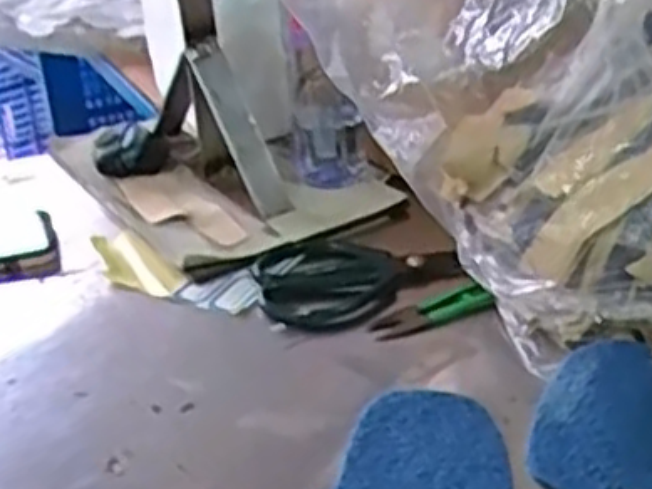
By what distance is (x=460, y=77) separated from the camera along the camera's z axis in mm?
647

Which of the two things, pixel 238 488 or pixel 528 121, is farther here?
pixel 528 121

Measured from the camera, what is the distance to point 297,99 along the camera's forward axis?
940mm

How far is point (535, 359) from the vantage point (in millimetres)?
708

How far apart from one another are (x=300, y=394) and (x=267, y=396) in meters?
0.022

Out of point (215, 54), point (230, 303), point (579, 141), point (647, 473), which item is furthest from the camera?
point (215, 54)

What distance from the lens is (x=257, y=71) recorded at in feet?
3.318

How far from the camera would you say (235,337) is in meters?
0.776

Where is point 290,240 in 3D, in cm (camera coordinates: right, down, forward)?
(-2.8, -0.3, 86.7)

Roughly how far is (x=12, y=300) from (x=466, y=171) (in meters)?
0.395

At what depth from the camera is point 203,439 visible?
66.5 centimetres

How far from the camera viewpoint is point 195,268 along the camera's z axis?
2.753 feet

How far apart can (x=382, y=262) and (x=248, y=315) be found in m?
0.108

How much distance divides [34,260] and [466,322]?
13.79 inches

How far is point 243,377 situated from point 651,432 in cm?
27.3

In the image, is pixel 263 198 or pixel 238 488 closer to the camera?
pixel 238 488

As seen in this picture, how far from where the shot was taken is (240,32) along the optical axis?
0.971 meters

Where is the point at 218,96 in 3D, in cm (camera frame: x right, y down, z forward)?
(-8.9, -12.5, 92.3)

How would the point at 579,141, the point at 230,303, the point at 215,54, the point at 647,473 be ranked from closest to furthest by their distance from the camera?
the point at 647,473, the point at 579,141, the point at 230,303, the point at 215,54

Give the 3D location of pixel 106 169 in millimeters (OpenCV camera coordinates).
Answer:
(-193, -66, 982)

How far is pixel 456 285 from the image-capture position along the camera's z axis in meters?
0.818

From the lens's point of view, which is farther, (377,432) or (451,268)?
(451,268)

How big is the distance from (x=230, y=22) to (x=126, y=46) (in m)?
0.365
